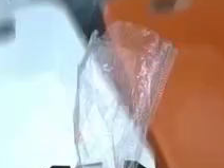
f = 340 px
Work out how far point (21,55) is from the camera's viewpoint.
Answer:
Approx. 12.7 inches.
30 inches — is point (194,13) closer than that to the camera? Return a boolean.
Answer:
True
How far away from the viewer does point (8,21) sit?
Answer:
Approx. 11.7 inches.
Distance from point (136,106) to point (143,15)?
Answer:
Approx. 9.4 inches.
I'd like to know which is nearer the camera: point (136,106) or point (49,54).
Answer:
Point (136,106).
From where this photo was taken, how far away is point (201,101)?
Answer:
Approx. 13.2 inches.
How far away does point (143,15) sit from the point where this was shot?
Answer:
Approx. 13.1 inches.
